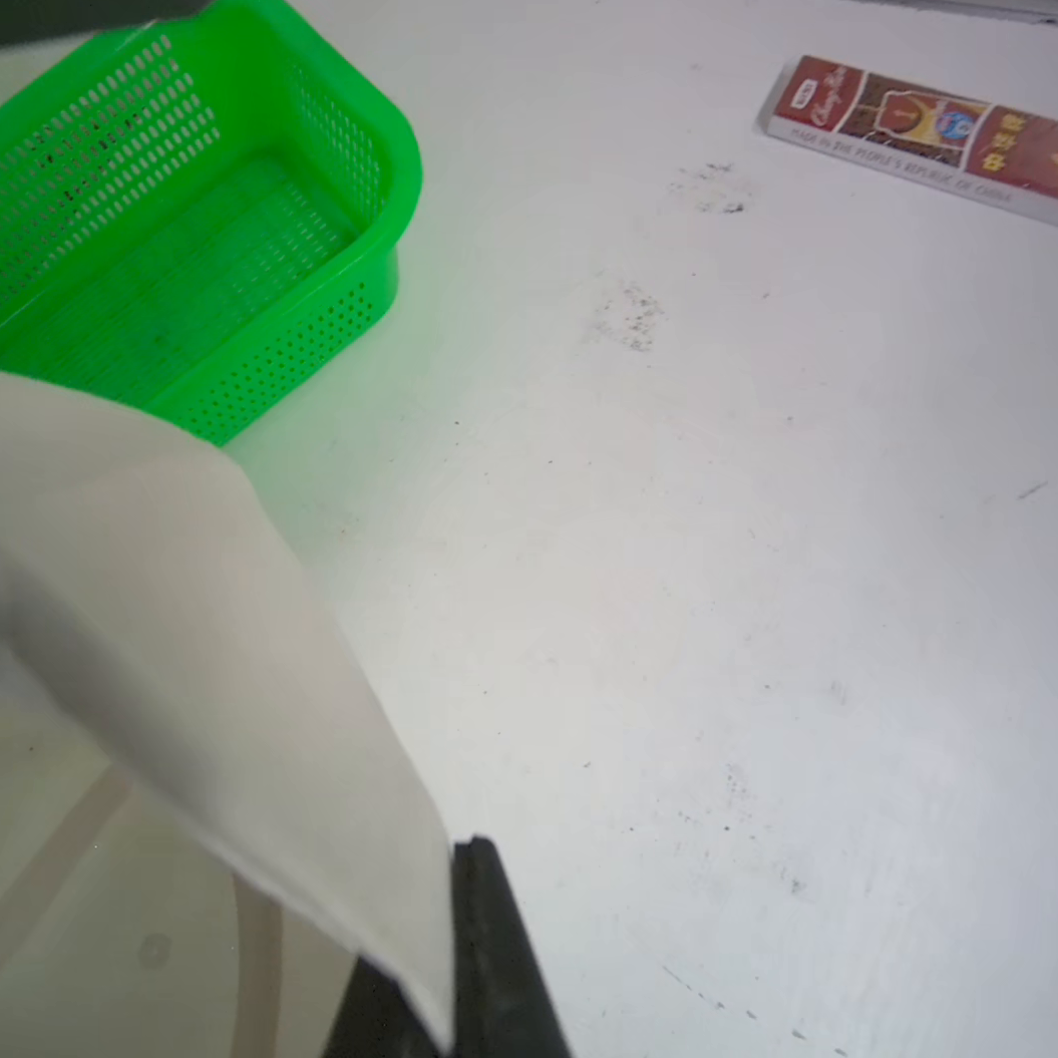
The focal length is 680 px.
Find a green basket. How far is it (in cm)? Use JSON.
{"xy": [144, 239], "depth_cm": 49.9}
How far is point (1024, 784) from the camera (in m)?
0.294
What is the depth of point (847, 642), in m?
0.325
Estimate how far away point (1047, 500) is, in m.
0.327
